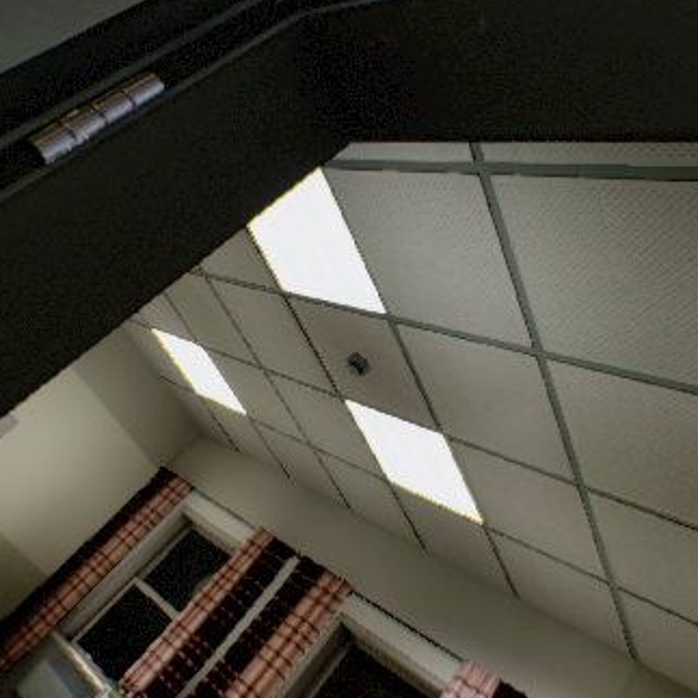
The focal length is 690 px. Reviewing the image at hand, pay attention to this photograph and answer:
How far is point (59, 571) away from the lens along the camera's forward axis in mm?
7901

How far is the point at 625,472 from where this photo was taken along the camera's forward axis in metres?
3.42

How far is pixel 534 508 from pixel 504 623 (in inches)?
65.4

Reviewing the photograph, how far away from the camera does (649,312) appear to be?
102 inches

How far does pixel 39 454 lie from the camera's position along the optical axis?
7.84m

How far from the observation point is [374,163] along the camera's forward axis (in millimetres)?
3119

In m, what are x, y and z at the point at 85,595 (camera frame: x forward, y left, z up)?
(7.52, 2.69, -2.53)

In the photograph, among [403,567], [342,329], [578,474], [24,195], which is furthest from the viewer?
[403,567]

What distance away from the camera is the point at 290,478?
780 centimetres

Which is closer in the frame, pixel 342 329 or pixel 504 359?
pixel 504 359

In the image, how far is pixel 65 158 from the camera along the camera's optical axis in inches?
33.1

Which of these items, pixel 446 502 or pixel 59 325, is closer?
pixel 59 325

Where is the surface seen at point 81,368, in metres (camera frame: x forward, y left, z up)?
(7.93, 2.93, -0.20)

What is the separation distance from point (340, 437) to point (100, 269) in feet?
16.5

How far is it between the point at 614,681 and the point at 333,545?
2846 millimetres

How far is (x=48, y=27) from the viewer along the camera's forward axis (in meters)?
0.90

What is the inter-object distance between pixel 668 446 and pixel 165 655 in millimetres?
5096

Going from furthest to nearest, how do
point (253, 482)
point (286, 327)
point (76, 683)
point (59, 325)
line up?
point (253, 482) → point (76, 683) → point (286, 327) → point (59, 325)

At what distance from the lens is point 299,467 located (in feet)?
23.8

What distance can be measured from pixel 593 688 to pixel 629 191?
4.02 metres

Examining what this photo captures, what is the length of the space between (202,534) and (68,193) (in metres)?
7.56

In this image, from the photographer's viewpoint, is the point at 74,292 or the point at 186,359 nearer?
the point at 74,292

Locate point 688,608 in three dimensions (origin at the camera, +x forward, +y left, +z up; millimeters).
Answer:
(3920, -1964, -1489)
